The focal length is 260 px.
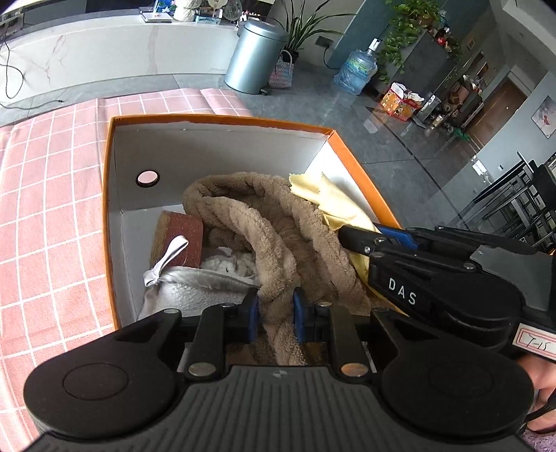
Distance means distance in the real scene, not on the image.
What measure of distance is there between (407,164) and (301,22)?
1.228m

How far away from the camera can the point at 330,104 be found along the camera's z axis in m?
1.645

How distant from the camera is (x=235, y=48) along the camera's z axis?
113.7 cm

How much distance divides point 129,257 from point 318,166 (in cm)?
21.6

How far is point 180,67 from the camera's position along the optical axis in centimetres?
113.0

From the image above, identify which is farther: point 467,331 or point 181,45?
point 181,45

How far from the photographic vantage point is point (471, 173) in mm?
2528

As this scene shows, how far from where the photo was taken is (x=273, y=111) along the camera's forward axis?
127.5 cm

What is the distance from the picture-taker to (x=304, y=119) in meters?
1.361

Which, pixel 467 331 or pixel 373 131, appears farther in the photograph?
pixel 373 131

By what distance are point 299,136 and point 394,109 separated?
2.421 m

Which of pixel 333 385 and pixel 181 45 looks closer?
pixel 333 385

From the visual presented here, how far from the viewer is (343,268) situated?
6.59 inches

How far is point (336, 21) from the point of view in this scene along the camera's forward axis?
150.5 centimetres

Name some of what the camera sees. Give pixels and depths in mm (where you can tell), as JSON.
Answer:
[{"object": "brown fluffy towel", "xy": [250, 215], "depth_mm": 159}, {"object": "pink checked tablecloth", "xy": [45, 194]}, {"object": "orange box", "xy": [222, 120], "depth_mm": 183}, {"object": "red-brown sponge", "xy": [189, 227], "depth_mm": 161}, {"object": "grey-white drawstring pouch", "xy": [195, 288], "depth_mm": 120}]

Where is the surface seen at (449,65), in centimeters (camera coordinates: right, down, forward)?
(201.5, -196.6, 208.7)

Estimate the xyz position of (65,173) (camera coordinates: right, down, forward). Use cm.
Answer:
(-24.3, -6.7, 21.5)

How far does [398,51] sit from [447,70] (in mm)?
1043
